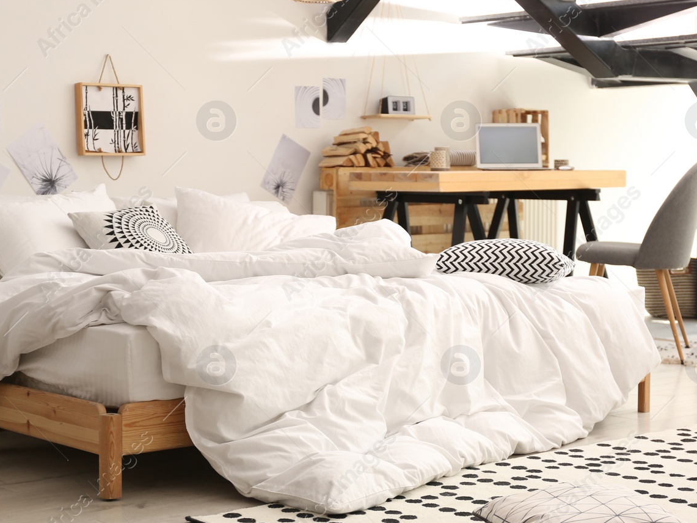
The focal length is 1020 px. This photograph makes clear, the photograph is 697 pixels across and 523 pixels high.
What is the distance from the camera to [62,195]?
4145 mm

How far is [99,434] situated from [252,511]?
17.3 inches

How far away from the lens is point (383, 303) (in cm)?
293

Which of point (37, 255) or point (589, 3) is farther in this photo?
point (589, 3)

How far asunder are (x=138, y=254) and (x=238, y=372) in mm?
654

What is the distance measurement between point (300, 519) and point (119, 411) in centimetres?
55

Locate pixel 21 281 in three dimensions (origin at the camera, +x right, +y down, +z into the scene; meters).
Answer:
(-0.99, 0.06, 3.09)

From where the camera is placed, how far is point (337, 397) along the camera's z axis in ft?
8.77

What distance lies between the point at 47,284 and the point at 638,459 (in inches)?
68.2

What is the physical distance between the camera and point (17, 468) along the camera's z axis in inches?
115

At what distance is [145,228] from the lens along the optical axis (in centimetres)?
374

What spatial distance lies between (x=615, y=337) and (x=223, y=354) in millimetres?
1524

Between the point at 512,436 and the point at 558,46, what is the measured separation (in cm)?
334

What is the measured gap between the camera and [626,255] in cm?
484

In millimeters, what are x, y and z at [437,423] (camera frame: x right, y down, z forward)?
(247, 450, 2858)

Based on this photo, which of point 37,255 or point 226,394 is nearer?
point 226,394

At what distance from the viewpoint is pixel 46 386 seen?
2847 millimetres

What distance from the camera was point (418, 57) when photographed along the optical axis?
6042 millimetres

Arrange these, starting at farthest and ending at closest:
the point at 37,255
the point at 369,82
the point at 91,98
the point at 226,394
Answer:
the point at 369,82 > the point at 91,98 > the point at 37,255 > the point at 226,394

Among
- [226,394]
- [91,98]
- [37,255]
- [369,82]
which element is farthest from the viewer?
[369,82]

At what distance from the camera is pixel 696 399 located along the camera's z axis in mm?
3917

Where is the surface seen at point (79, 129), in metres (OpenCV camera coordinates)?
(-1.26, -0.62, 4.77)

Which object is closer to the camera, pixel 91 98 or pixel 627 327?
pixel 627 327
